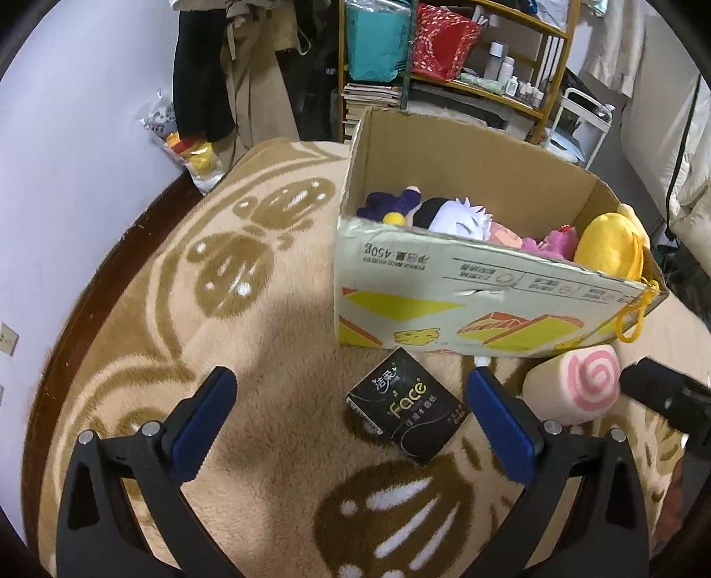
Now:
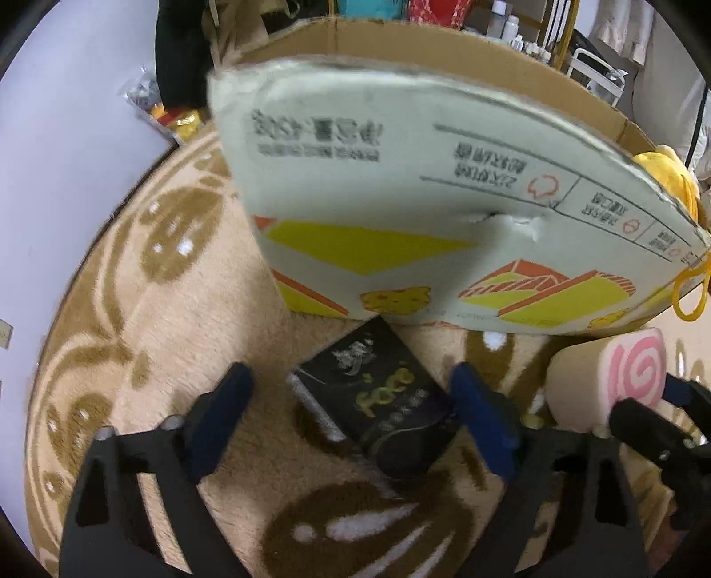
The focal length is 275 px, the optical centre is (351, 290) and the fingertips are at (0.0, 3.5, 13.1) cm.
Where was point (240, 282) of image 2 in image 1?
[296, 320]
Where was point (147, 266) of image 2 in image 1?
[202, 300]
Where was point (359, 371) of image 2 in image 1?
[389, 390]
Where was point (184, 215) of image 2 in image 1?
[233, 258]
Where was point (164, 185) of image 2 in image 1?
[205, 226]
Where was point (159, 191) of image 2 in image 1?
[202, 232]
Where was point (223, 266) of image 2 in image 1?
[280, 307]
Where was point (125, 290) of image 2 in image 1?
[181, 320]
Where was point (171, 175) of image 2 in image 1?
[210, 217]
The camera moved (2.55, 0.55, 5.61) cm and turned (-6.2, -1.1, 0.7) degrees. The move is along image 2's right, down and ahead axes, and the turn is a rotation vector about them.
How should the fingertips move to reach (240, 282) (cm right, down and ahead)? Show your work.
In image 1: (296, 320)
Lens distortion: too large to triangulate
Depth ~ 14.2 cm
Right of the camera ~ -6.1 cm
Down from the camera ~ -0.4 cm
Offset = (right, down, depth) - fingertips = (-6.1, -0.4, 14.2) - (0.0, 3.5, 13.1) = (-6.1, -3.9, 1.1) cm
Between the fingers? no
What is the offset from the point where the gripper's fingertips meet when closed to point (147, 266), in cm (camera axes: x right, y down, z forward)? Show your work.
In image 1: (202, 300)
Lens distortion: too large to triangulate
Depth ~ 16.3 cm
Right of the camera ~ -15.2 cm
Down from the camera ~ -1.8 cm
Offset = (right, down, depth) - fingertips = (-15.2, -1.8, 16.3) - (0.0, 3.5, 13.1) = (-15.2, -5.3, 3.2) cm
Between the fingers? no
